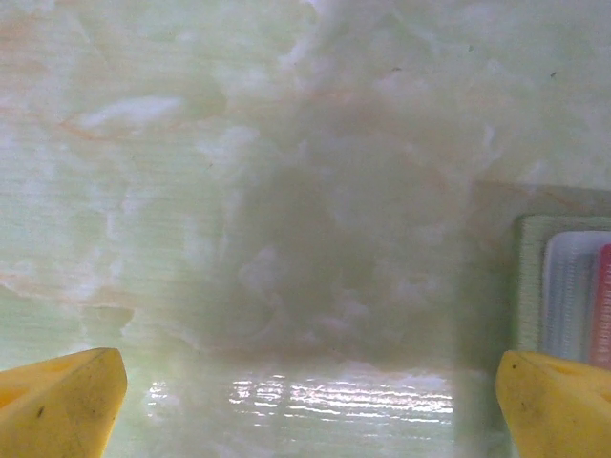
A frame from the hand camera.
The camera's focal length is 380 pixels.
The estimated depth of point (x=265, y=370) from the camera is 4.7 inches.
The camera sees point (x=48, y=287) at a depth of 4.5 inches.
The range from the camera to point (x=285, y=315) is 4.7 inches.
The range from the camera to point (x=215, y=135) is 4.5 inches.
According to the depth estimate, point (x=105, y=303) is 4.6 inches from the camera.
